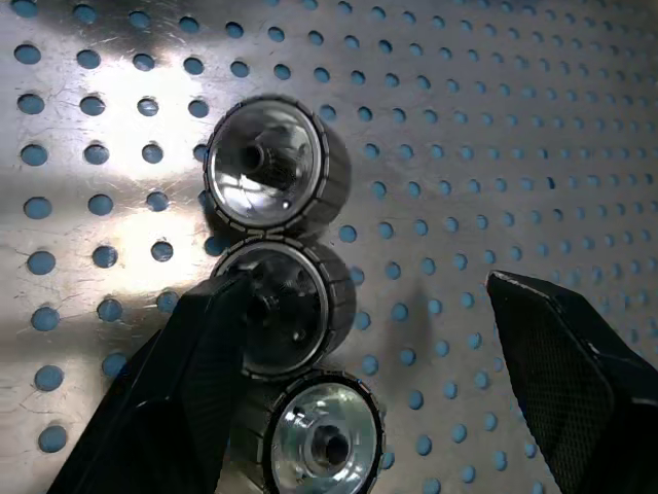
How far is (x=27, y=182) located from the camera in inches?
4.08

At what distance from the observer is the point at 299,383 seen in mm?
101

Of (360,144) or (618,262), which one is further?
(618,262)

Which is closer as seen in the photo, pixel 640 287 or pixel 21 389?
pixel 21 389

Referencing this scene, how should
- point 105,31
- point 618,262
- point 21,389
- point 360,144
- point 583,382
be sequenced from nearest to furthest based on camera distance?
point 583,382 → point 21,389 → point 105,31 → point 360,144 → point 618,262

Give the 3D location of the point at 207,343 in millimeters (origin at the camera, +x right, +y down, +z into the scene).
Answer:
(-21, 16, 70)

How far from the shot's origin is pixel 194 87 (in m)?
0.125

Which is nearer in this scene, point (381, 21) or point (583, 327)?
point (583, 327)

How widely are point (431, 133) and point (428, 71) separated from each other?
27mm

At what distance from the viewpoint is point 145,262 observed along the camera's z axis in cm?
11.2

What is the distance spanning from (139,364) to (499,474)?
0.135 meters

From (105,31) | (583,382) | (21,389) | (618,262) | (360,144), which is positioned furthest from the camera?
(618,262)

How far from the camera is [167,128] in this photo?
0.393 ft

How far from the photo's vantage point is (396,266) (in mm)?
142

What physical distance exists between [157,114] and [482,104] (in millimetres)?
130

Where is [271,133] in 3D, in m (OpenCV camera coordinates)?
(-0.015, -0.031, 0.109)

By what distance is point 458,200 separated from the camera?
15.7 centimetres

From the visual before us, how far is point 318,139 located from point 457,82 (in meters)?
0.094

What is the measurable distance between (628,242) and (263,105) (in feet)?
0.614

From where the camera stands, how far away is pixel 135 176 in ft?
0.373

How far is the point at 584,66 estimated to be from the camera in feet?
0.671

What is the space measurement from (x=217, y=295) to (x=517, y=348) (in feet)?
0.213

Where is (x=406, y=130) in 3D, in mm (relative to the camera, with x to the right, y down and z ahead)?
(31, -45, 153)
